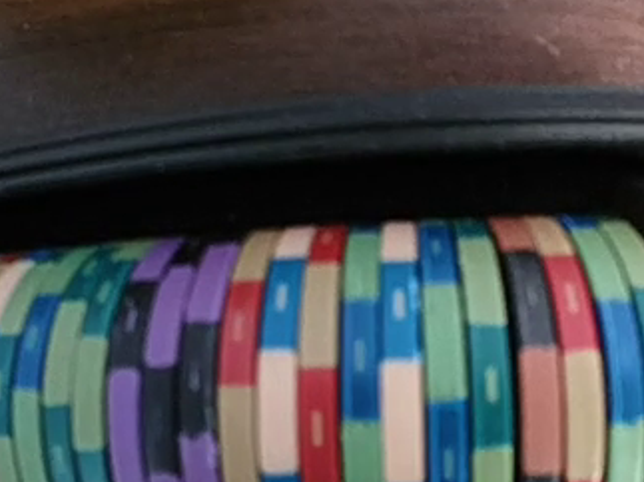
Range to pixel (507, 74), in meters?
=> 0.09
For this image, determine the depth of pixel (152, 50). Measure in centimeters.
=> 10
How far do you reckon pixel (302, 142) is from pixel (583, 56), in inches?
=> 2
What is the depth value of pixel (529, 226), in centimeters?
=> 6
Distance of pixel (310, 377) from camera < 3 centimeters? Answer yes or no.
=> No.
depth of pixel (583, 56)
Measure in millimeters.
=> 91
